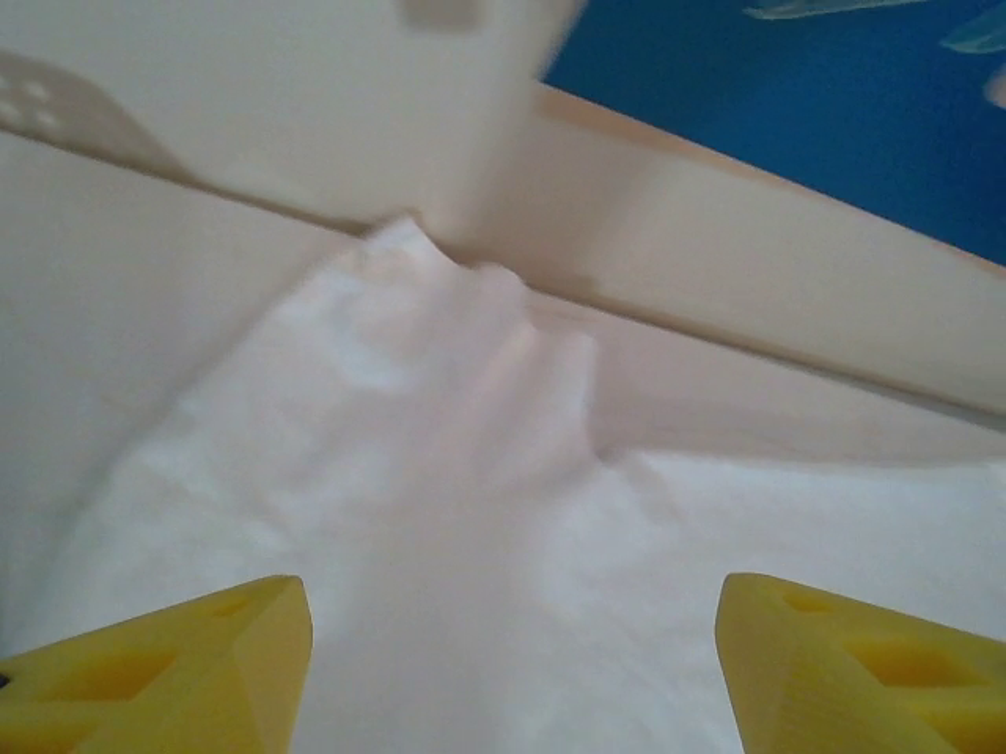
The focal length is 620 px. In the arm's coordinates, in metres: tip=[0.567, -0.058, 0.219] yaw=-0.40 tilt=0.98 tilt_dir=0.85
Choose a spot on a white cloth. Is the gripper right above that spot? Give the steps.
White cloth: at (514, 589)
Going straight down, the gripper lands at: (319, 654)
Error right in the image: about 0.089 m
Error up in the image: about 0.029 m
Image right, in the arm's axes = (cos(yaw), sin(yaw)) = (cos(-0.40), sin(-0.40)) = (0.921, -0.389)
Image up, in the arm's axes = (-sin(yaw), cos(yaw)) = (0.389, 0.921)
Move = error right * image right + error up * image up = 0.089 * (0.921, -0.389) + 0.029 * (0.389, 0.921) = (0.093, -0.008) m
Goal = tip + move = (0.567, -0.058) + (0.093, -0.008) = (0.660, -0.066) m
Distance to move = sqrt(0.093^2 + (-0.008)^2) = 0.093 m
Lined up (within 0.02 m)? 0.093 >= 0.02, so no
